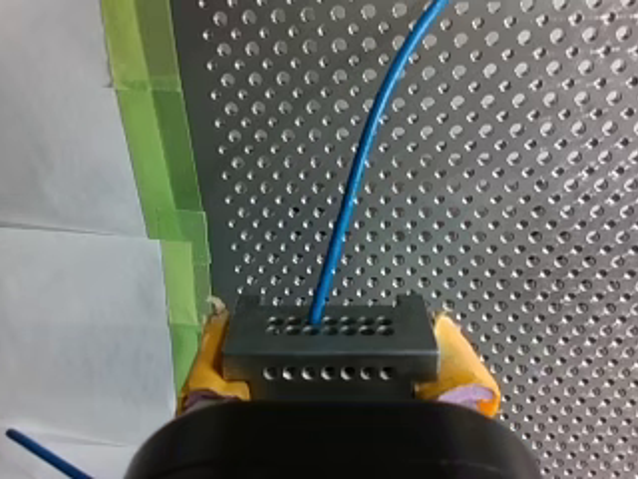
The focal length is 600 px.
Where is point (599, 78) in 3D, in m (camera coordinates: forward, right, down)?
(0.397, 0.183, -0.105)

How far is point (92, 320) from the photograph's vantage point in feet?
1.785

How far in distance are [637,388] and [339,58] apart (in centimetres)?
35.5

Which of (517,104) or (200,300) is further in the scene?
(200,300)

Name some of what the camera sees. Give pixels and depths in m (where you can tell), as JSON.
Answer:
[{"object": "perforated desk", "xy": [591, 200], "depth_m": 0.430}, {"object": "blue cable", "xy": [353, 188]}, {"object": "grey connector", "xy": [329, 338]}]

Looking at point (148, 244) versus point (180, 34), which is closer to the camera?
point (180, 34)

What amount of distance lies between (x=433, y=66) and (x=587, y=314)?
0.227m

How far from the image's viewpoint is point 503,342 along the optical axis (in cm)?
48.8

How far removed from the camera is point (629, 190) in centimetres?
42.4

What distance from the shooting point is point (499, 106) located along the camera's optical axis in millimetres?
411

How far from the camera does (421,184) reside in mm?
445

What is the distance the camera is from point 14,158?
0.483 m

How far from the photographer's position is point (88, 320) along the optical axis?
54.5cm

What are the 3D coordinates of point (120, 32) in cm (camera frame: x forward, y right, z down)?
(42.5, -13.8, -14.4)

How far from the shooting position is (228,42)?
0.418m

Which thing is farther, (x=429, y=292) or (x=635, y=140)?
(x=429, y=292)

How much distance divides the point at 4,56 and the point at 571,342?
1.589ft

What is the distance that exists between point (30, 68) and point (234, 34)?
0.517 ft
